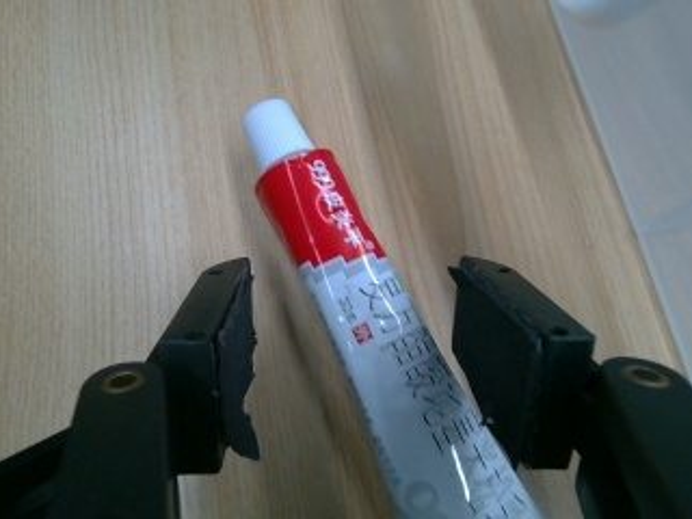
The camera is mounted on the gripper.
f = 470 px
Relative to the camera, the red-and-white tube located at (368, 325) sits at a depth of 10.0 centimetres.
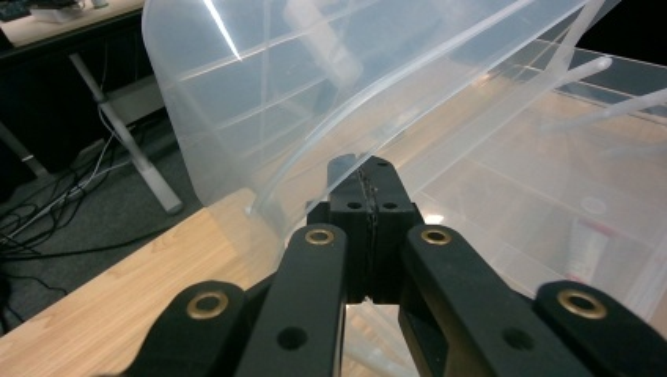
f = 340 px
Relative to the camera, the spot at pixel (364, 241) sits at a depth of 8.9 centimetres.
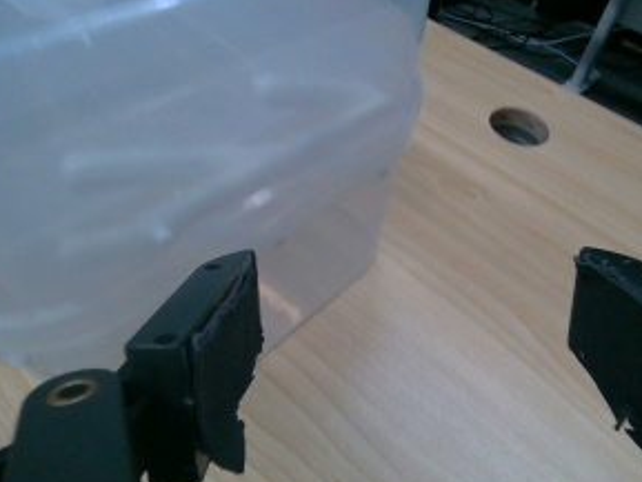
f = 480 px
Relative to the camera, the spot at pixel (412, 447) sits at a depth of 21.8 centimetres.
